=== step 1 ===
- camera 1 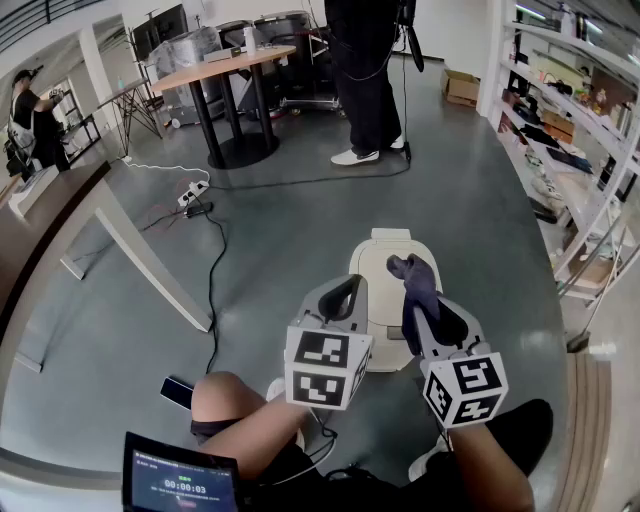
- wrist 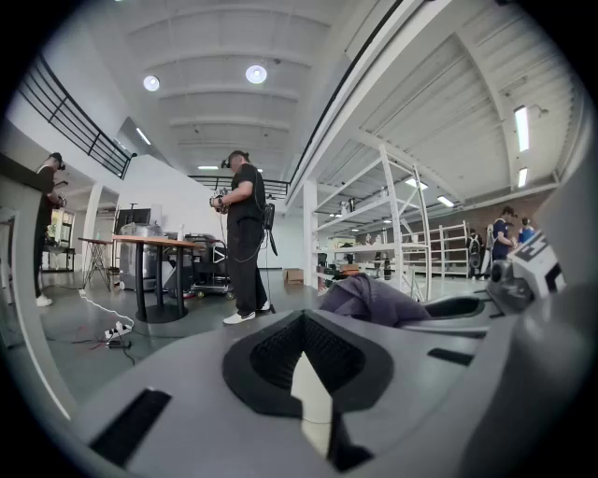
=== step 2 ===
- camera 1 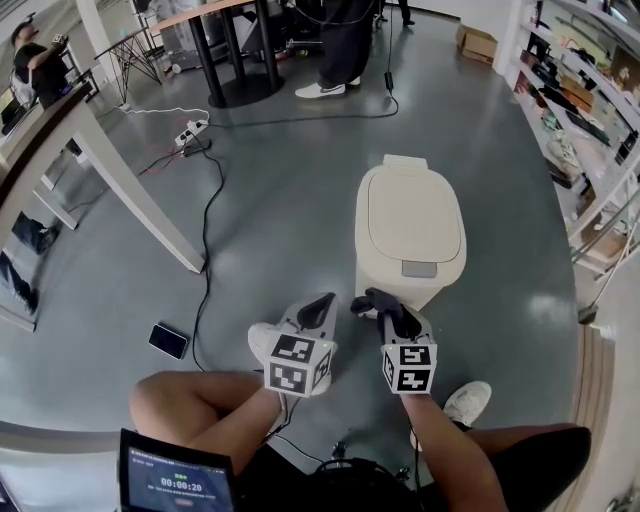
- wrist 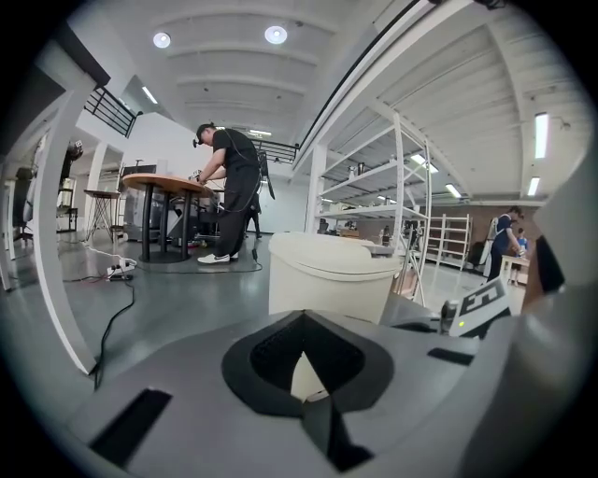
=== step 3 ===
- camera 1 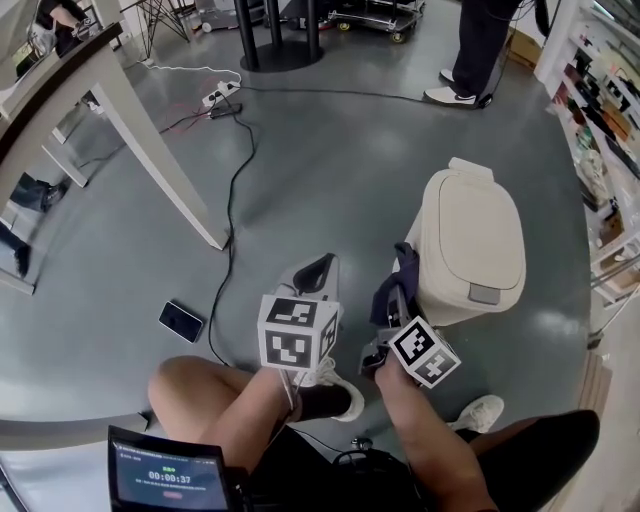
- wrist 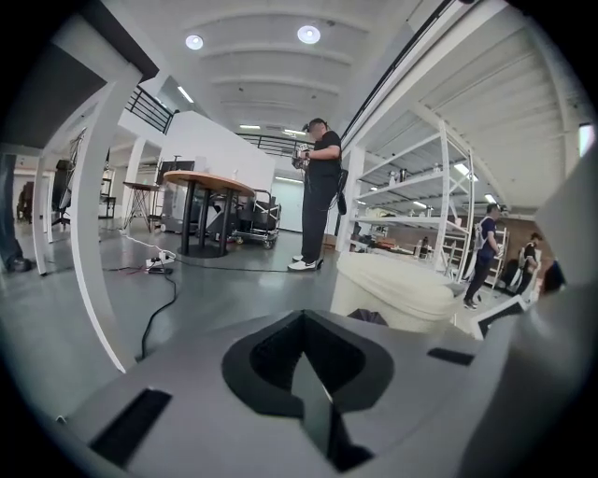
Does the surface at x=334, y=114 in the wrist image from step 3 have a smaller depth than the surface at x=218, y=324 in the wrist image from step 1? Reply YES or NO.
NO
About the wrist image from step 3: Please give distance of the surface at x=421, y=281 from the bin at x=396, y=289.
4cm
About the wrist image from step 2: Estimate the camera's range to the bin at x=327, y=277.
17cm
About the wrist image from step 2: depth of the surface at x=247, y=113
508cm
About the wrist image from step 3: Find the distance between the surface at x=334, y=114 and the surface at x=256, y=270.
712cm
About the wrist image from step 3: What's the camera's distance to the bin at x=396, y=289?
19cm
